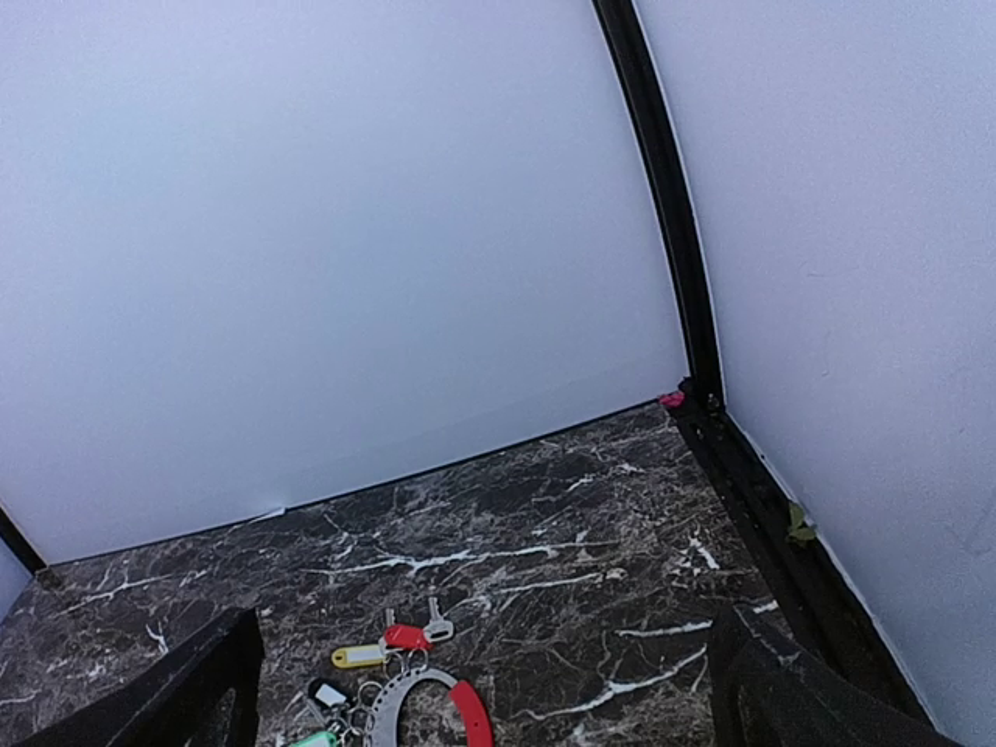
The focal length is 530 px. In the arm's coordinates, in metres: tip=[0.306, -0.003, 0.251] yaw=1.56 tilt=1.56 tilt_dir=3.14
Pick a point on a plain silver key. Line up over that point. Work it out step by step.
Plain silver key: pixel (438, 626)
Where the gripper would land: below the picture
Offset right in the picture ≈ -0.124 m
Offset up in the picture ≈ 0.208 m
Picture right, in the arm's axes = (cos(yaw), sin(yaw)) = (cos(1.56), sin(1.56)) = (0.011, 1.000)
Picture up, in the arm's axes = (-sin(yaw), cos(yaw)) = (-1.000, 0.011)
Move = offset right · picture right + offset up · picture up = -0.124 · (0.011, 1.000) + 0.208 · (-1.000, 0.011) = (-0.209, -0.122) m
Target = tip + move = (0.306, -0.003) + (-0.209, -0.122) = (0.097, -0.125) m
Length of the move = √((-0.209)² + (-0.122)²) = 0.242 m
Lined up before moving (within 0.02 m)? 0.242 ≥ 0.02, so no
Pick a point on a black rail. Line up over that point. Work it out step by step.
Black rail: pixel (764, 515)
Where the gripper would land: below the picture
Offset right in the picture ≈ 0.161 m
Offset up in the picture ≈ 0.248 m
Picture right, in the arm's axes = (cos(yaw), sin(yaw)) = (cos(1.56), sin(1.56)) = (0.011, 1.000)
Picture up, in the arm's axes = (-sin(yaw), cos(yaw)) = (-1.000, 0.011)
Move = offset right · picture right + offset up · picture up = 0.161 · (0.011, 1.000) + 0.248 · (-1.000, 0.011) = (-0.246, 0.164) m
Target = tip + move = (0.306, -0.003) + (-0.246, 0.164) = (0.060, 0.161) m
Length of the move = √((-0.246)² + 0.164²) = 0.296 m
Lined up before moving (within 0.02 m)? 0.296 ≥ 0.02, so no
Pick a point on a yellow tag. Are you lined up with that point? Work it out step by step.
Yellow tag: pixel (354, 654)
Where the gripper would land: below the picture
Offset right in the picture ≈ -0.196 m
Offset up in the picture ≈ 0.187 m
Picture right, in the arm's axes = (cos(yaw), sin(yaw)) = (cos(1.56), sin(1.56)) = (0.011, 1.000)
Picture up, in the arm's axes = (-sin(yaw), cos(yaw)) = (-1.000, 0.011)
Move = offset right · picture right + offset up · picture up = -0.196 · (0.011, 1.000) + 0.187 · (-1.000, 0.011) = (-0.189, -0.194) m
Target = tip + move = (0.306, -0.003) + (-0.189, -0.194) = (0.117, -0.197) m
Length of the move = √((-0.189)² + (-0.194)²) = 0.271 m
Lined up (within 0.02 m)? 0.271 ≥ 0.02, so no
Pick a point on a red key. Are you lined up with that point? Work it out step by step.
Red key: pixel (408, 637)
Where the gripper would land: below the picture
Offset right in the picture ≈ -0.150 m
Offset up in the picture ≈ 0.201 m
Picture right, in the arm's axes = (cos(yaw), sin(yaw)) = (cos(1.56), sin(1.56)) = (0.011, 1.000)
Picture up, in the arm's axes = (-sin(yaw), cos(yaw)) = (-1.000, 0.011)
Move = offset right · picture right + offset up · picture up = -0.150 · (0.011, 1.000) + 0.201 · (-1.000, 0.011) = (-0.203, -0.148) m
Target = tip + move = (0.306, -0.003) + (-0.203, -0.148) = (0.103, -0.151) m
Length of the move = √((-0.203)² + (-0.148)²) = 0.251 m
Lined up (within 0.02 m)? 0.251 ≥ 0.02, so no
